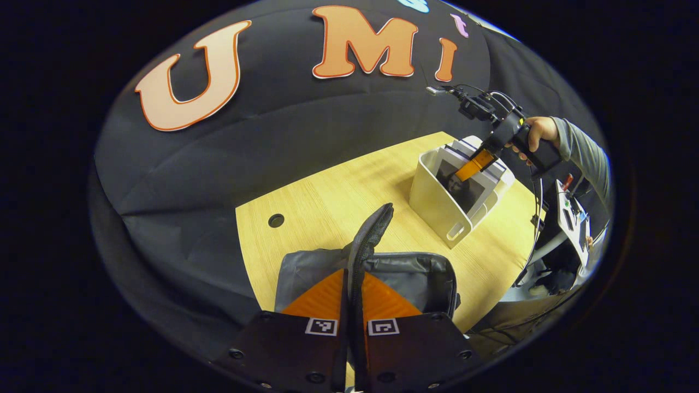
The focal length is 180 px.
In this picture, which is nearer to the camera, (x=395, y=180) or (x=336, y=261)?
(x=336, y=261)

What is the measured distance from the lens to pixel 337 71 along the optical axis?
0.34 metres

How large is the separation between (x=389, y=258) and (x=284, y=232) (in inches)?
12.51

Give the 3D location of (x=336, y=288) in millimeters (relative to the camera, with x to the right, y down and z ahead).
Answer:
(-8, 69, 107)

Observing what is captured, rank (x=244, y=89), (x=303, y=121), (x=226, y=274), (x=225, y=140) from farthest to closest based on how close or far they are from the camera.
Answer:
(x=226, y=274), (x=303, y=121), (x=225, y=140), (x=244, y=89)

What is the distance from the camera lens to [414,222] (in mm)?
502

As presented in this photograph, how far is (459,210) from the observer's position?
0.35 metres

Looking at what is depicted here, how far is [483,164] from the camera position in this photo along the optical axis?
28.9 cm

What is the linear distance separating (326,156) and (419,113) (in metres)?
0.47

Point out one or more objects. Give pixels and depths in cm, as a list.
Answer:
- light wooden table [327, 201]: 57.6 cm
- dark grey fabric schoolbag [415, 276]: 36.0 cm
- bookshelf [431, 194]: 42.4 cm

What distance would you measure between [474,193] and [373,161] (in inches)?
17.25

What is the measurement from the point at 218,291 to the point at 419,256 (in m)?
0.86

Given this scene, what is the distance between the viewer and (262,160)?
19.35 inches

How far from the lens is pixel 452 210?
0.37 meters

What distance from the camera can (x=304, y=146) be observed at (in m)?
0.53

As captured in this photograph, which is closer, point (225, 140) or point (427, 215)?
point (225, 140)

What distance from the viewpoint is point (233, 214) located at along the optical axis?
1.926ft

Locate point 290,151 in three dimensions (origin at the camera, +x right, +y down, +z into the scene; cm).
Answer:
(-18.6, -18.0, 51.8)
